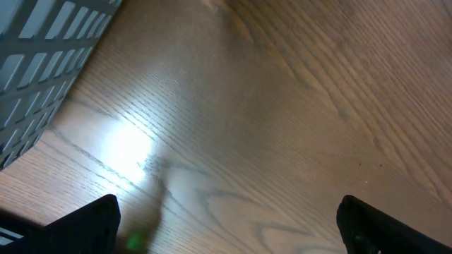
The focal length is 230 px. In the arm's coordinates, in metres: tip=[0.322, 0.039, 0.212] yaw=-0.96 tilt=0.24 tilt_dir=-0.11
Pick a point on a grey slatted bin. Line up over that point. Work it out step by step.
Grey slatted bin: pixel (42, 49)
Where the gripper would land: (200, 107)
Offset right in the picture ≈ -0.110 m
Offset up in the picture ≈ 0.067 m
Picture right, in the arm's axes = (cos(yaw), sin(yaw)) = (cos(-0.96), sin(-0.96)) = (0.574, -0.819)
Picture up, in the arm's axes = (-sin(yaw), cos(yaw)) = (0.819, 0.574)
Move = offset right · picture right + offset up · picture up = -0.110 · (0.574, -0.819) + 0.067 · (0.819, 0.574) = (-0.008, 0.129) m
Goal = tip + move = (0.322, 0.039) + (-0.008, 0.129) = (0.314, 0.168) m
Length of the move = √((-0.008)² + 0.129²) = 0.129 m
Lined up before moving (within 0.02 m)? 0.129 ≥ 0.02, so no
